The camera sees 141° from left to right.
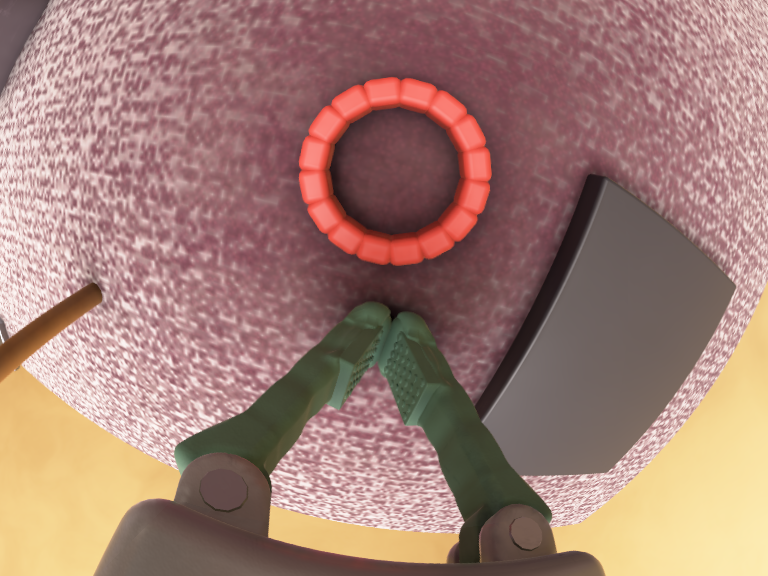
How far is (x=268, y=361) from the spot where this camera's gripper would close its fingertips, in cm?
6.0

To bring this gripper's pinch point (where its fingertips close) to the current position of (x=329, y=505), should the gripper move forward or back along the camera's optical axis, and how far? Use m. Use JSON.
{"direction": "forward", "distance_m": 0.068}

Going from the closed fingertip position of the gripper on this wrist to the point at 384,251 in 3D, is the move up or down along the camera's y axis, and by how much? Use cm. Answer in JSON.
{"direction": "up", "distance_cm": 3.3}

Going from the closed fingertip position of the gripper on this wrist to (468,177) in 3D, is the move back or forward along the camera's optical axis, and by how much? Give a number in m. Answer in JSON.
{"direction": "back", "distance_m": 0.037}

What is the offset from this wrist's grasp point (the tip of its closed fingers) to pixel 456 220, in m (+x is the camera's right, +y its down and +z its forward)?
(0.024, -0.043, -0.032)

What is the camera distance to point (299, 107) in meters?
0.10

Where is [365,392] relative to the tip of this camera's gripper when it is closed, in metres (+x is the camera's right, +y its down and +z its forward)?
(-0.009, 0.032, 0.015)

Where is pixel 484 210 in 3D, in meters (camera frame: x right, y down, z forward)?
(0.038, -0.030, 0.112)

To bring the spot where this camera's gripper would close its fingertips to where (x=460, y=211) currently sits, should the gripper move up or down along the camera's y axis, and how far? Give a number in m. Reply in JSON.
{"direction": "up", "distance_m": 0.046}

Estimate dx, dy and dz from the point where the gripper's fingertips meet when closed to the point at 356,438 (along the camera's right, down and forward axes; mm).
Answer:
(-16, 66, 30)

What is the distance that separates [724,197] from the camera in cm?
9.8

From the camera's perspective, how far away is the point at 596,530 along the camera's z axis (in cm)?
68.0

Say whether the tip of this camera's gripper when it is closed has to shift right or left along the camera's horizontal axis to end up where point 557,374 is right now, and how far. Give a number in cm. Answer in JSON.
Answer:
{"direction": "right", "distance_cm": 8.1}

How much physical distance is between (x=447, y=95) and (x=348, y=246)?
6.2cm

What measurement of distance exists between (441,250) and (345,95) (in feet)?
0.20

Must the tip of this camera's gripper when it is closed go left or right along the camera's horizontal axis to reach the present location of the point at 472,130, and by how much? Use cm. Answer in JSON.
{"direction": "right", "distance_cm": 2.9}

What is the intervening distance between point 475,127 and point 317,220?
0.203 feet

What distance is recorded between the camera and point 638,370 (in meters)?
0.13

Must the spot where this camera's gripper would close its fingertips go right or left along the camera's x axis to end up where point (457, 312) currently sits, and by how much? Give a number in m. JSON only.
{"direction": "right", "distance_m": 0.031}

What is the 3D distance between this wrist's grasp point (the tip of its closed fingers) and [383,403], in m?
0.04
